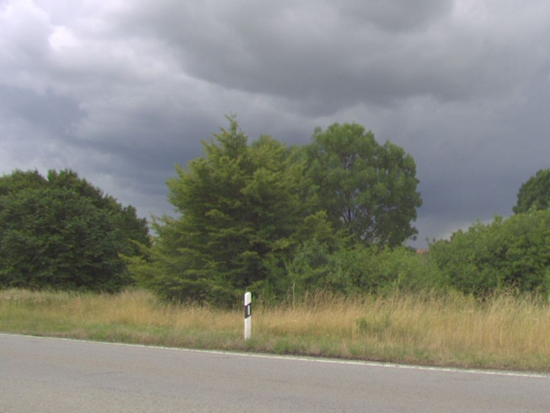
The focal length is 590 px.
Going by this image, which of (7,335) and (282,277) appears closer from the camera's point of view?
(7,335)

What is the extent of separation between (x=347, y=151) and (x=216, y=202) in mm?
8195

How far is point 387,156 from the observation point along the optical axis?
86.9ft

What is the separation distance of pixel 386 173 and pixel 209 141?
822 cm

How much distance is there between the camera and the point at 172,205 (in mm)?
21651

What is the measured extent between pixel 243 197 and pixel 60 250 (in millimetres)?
16577

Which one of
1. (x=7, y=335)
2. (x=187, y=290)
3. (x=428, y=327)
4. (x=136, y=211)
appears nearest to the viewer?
(x=428, y=327)

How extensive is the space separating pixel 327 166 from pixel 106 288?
14768mm

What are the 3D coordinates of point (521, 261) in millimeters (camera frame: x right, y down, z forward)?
(8698, 1867, 19935)

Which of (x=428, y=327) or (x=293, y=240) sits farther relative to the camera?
(x=293, y=240)

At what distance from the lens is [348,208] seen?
26.4 metres

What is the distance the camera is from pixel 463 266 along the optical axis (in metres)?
20.6

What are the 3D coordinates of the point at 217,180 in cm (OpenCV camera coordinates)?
(-197, -88, 2138)

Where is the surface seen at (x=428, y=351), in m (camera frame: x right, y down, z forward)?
(2.79, 2.57, 10.37)

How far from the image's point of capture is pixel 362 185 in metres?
25.4

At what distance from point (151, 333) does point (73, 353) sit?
3078 mm

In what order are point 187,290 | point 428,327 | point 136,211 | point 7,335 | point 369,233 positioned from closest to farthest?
point 428,327
point 7,335
point 187,290
point 369,233
point 136,211

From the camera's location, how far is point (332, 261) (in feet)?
65.0

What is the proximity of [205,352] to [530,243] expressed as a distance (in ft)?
46.9

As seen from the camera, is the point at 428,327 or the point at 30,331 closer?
the point at 428,327

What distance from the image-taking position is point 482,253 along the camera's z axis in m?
20.3

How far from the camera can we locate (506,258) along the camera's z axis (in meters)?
20.7

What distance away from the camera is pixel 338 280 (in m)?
19.0
